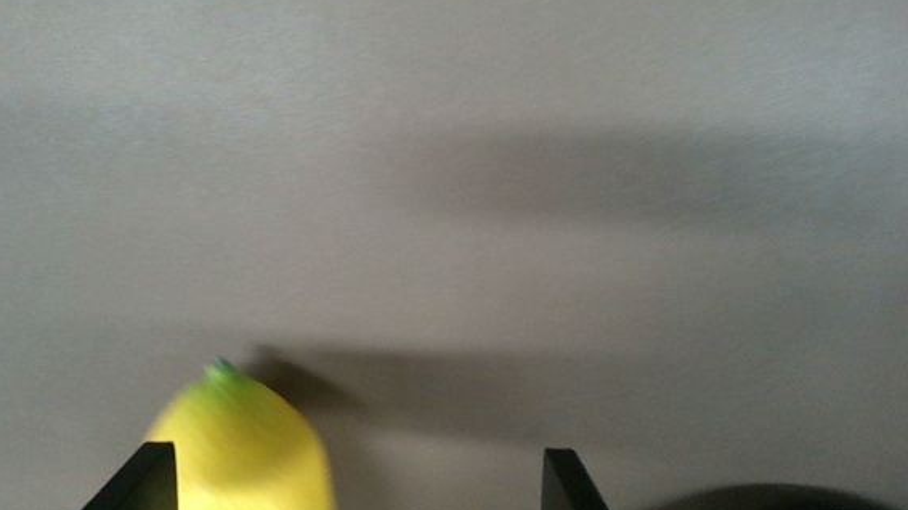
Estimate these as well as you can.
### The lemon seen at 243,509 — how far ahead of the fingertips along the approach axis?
about 0.8in

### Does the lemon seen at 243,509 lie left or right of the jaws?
left

